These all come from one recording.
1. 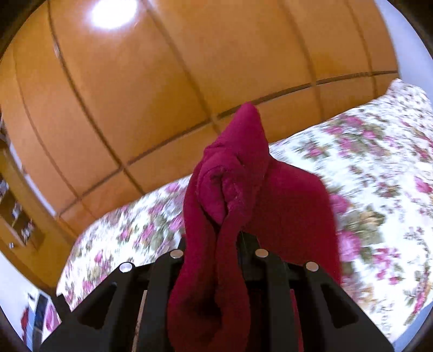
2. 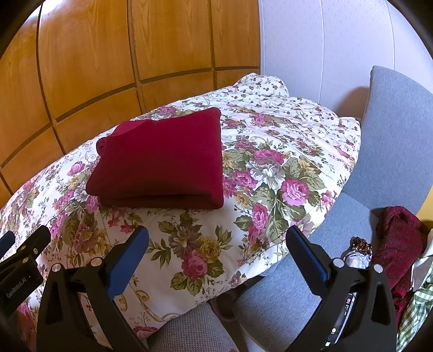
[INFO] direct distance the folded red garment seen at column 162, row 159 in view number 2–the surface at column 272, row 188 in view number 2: 180 mm
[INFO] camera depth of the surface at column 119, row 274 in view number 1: 62 mm
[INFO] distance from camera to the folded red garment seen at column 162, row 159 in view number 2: 220 mm
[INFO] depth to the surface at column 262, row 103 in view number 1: 466 mm
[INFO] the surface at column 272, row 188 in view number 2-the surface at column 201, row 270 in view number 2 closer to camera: The surface at column 201, row 270 in view number 2
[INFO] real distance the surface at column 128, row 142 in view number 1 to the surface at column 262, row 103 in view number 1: 465 mm
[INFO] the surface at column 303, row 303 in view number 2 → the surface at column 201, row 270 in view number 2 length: 271 mm
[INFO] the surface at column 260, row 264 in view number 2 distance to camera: 243 mm
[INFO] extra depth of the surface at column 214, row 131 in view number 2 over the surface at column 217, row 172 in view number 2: 63 mm
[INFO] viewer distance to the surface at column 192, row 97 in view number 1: 451 mm
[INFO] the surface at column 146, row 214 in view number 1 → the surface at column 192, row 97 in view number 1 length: 386 mm
